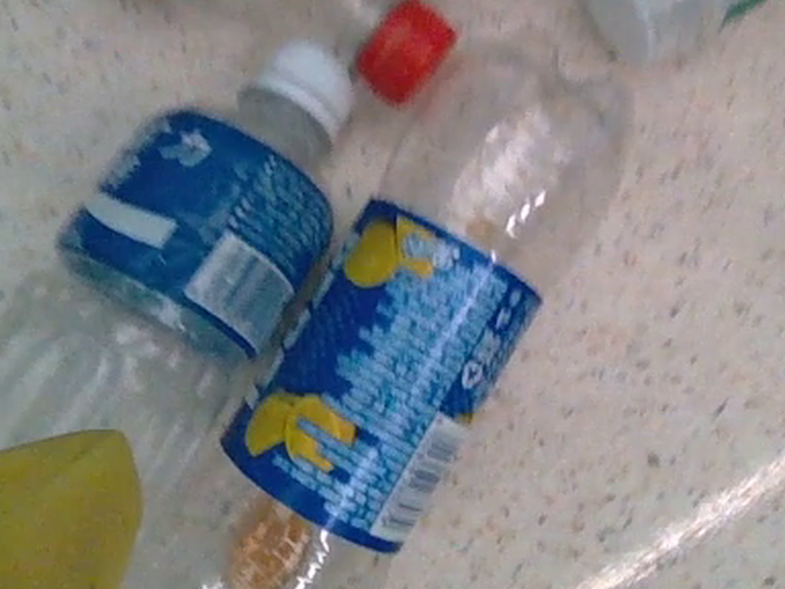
[request] Would a rule saying the gripper must be to the left of the white-capped bottle near [201, 238], in the camera's view, be satisfied?
[reply] No.
[request] When swapping the red-capped bottle near [403, 379] and the white-capped bottle near [201, 238], which object travels toward the right of the frame: the white-capped bottle near [201, 238] or the red-capped bottle near [403, 379]?
[reply] The white-capped bottle.
[request] Does a band rising from the image's bottom edge touch the red-capped bottle near [403, 379] before it touches the white-capped bottle near [201, 238]?
[reply] Yes.
